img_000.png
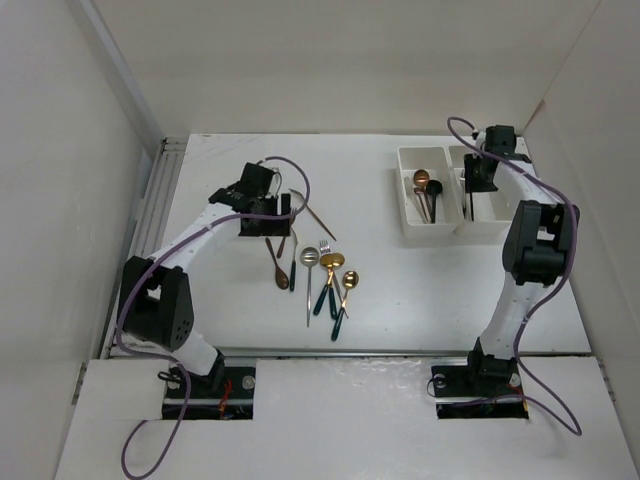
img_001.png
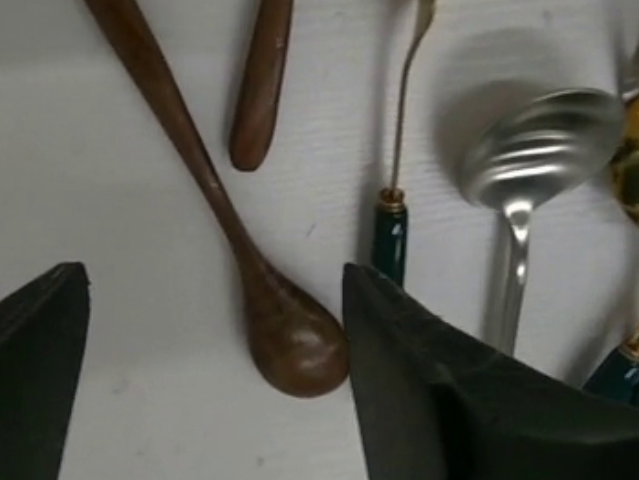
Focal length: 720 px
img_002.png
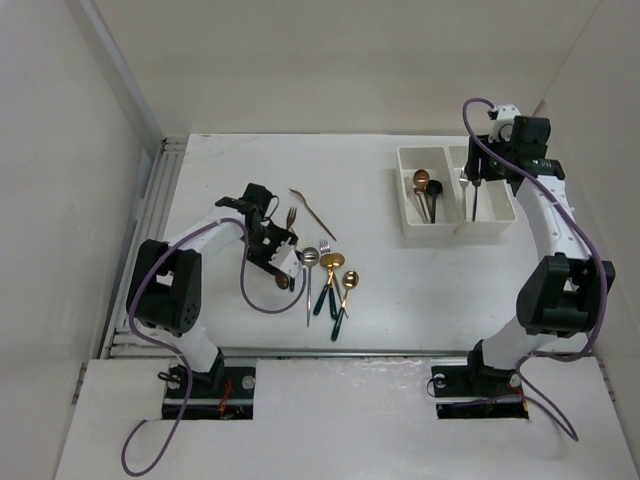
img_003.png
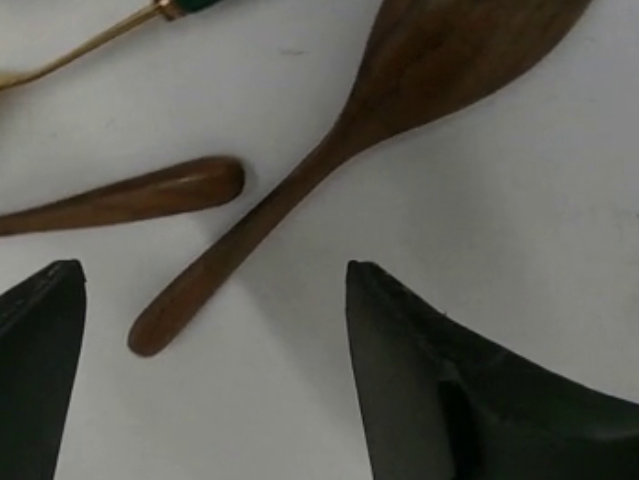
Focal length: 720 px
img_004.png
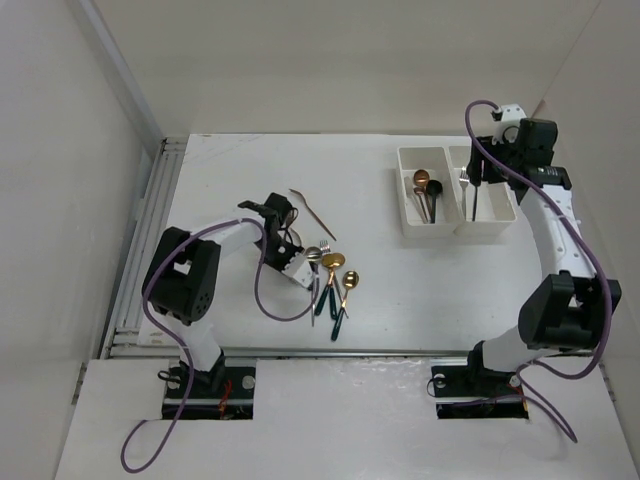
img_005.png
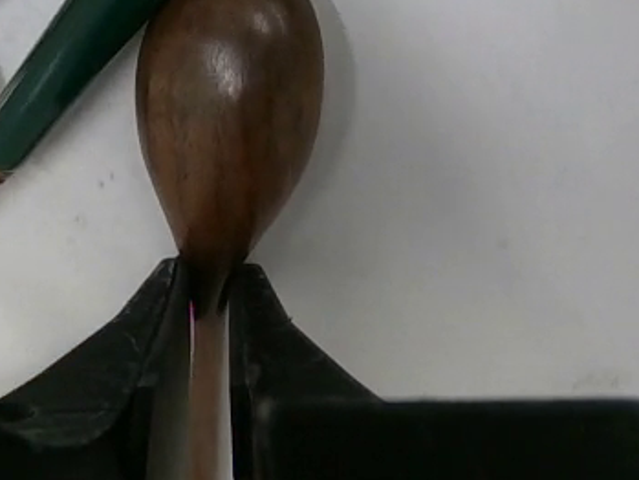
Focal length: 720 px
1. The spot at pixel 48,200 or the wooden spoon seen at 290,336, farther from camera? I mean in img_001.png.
The wooden spoon seen at 290,336, it's more distant.
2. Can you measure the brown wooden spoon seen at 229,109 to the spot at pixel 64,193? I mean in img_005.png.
roughly 4.9 cm
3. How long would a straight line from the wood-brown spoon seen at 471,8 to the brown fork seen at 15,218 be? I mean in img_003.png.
13.2 cm or so.
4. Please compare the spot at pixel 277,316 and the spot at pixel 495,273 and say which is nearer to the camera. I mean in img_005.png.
the spot at pixel 277,316
